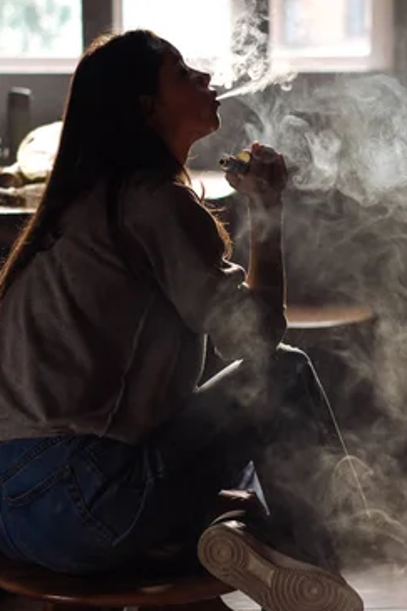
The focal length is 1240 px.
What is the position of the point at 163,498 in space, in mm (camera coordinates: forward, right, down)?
(2141, -68, 329)

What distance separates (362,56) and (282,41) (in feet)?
1.11

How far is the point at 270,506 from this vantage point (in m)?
2.35

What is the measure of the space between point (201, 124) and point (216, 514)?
699 millimetres

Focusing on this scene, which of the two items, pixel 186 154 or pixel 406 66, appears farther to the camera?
pixel 406 66

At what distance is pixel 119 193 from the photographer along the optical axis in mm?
2148

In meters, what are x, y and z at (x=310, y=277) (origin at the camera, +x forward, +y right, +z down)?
(4.37, 0.38, -0.10)

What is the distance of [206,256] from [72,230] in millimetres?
249

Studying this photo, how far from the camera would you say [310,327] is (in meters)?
3.54

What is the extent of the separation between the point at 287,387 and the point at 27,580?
0.57 metres

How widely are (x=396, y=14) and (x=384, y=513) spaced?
220cm

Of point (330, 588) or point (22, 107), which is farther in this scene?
point (22, 107)

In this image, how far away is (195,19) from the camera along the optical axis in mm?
5043

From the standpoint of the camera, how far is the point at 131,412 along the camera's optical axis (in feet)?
7.08

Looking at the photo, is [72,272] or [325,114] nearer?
[72,272]

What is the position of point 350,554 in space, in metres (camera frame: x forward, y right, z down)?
(3.31, 0.39, 0.66)

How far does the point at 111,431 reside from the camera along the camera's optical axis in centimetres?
214

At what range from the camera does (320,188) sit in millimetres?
4257

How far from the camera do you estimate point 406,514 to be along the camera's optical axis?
368 centimetres

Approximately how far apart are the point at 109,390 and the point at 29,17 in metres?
3.23

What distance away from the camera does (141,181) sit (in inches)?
83.9
